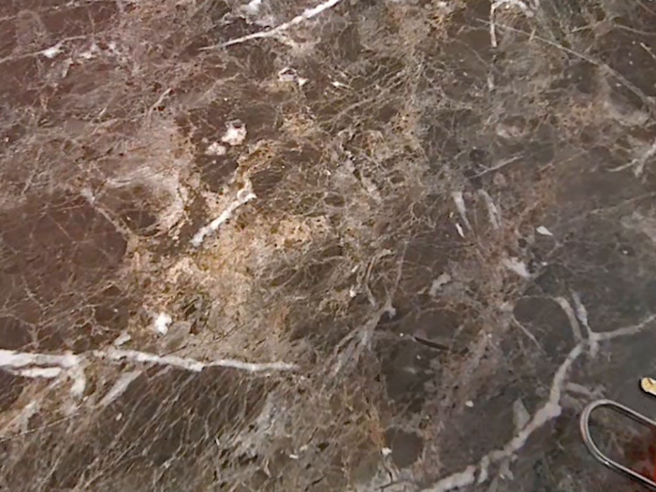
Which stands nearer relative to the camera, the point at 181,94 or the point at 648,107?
the point at 181,94

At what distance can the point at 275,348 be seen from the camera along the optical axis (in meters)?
0.286

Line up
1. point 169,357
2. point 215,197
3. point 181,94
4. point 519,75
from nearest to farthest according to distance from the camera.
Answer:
1. point 169,357
2. point 215,197
3. point 181,94
4. point 519,75

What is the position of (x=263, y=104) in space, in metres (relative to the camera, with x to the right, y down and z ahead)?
(-0.038, -0.076, 0.355)

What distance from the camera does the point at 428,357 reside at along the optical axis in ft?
0.983

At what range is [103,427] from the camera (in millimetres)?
253

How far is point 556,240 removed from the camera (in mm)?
351

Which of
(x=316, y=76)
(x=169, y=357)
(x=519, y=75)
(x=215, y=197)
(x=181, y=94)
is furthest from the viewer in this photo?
(x=519, y=75)

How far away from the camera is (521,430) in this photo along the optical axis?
0.292 meters

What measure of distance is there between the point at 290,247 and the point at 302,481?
104 mm

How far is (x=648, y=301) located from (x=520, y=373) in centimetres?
9.2

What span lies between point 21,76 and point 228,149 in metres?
0.116

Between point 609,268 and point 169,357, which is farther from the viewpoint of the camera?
point 609,268

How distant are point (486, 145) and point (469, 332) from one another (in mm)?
117

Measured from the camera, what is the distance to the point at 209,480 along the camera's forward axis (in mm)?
252

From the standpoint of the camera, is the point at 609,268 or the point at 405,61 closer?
the point at 609,268

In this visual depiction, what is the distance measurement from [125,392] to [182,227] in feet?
0.263

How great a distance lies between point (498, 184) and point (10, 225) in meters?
0.256

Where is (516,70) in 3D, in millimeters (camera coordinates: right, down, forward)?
(122, -108, 415)

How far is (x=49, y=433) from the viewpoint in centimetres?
24.7

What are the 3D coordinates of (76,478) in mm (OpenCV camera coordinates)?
(-98, 83, 242)

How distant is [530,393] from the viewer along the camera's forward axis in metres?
0.302

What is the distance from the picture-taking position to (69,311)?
0.896 feet
